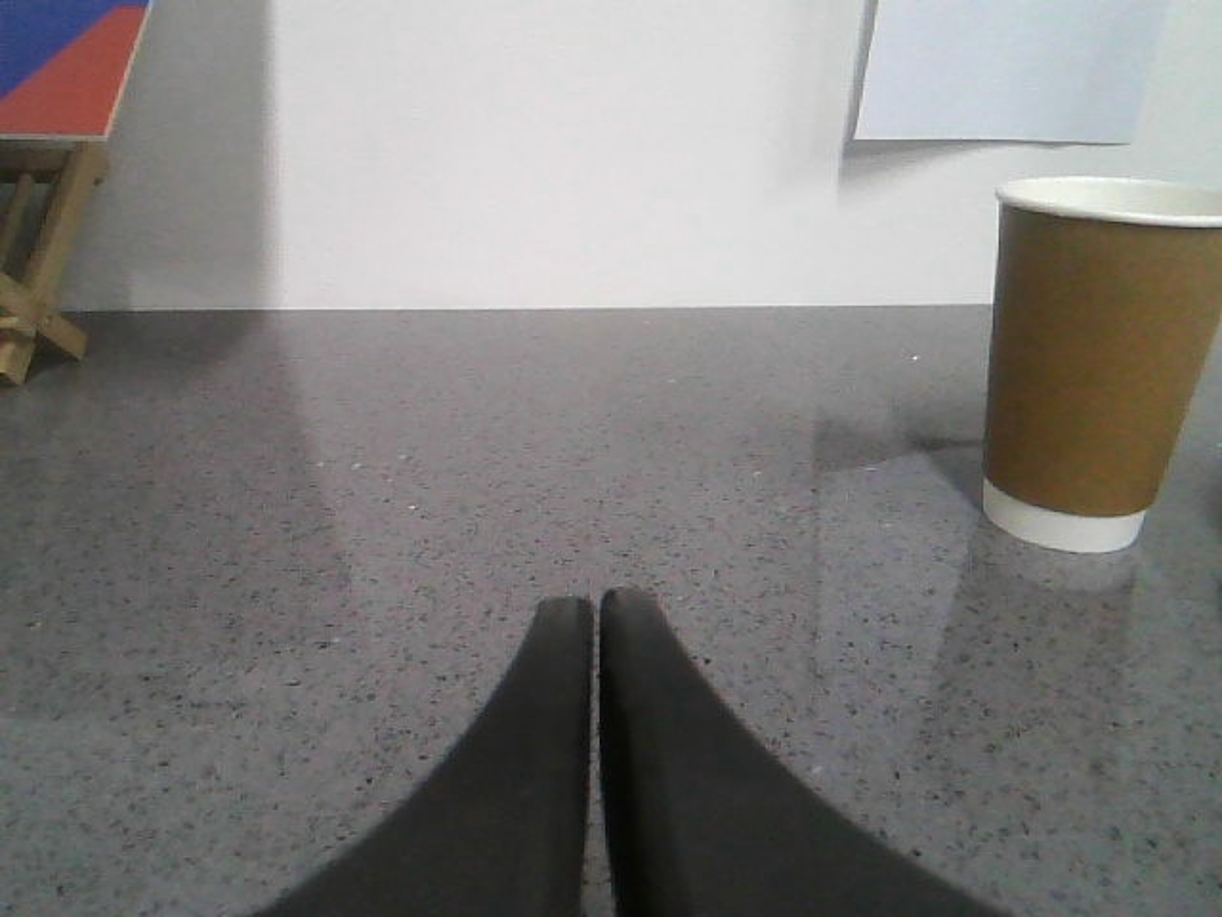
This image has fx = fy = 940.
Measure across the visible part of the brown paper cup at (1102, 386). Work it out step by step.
True size ≈ 14.5 cm
Edges: (1093, 550), (1114, 180)
Apparent size = sqrt((1114 - 1093)^2 + (550 - 180)^2) = 371 px
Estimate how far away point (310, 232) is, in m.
0.654
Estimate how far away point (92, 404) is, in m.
0.482
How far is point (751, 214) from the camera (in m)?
0.660
